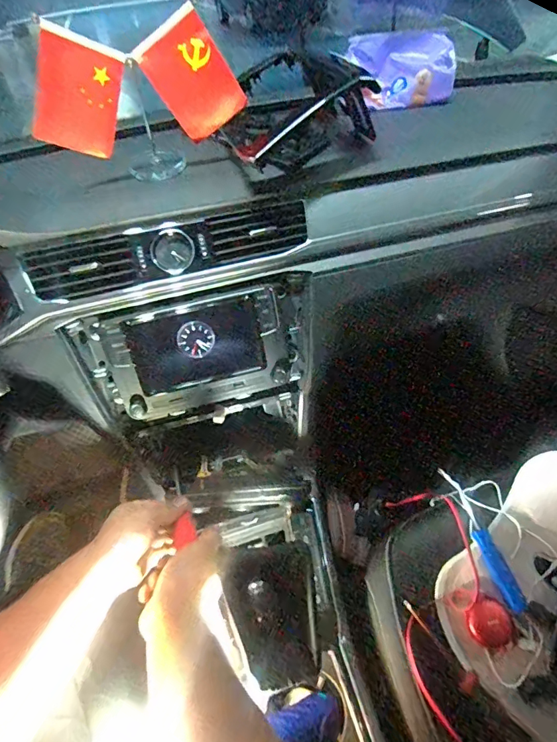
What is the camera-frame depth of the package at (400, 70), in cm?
63.4
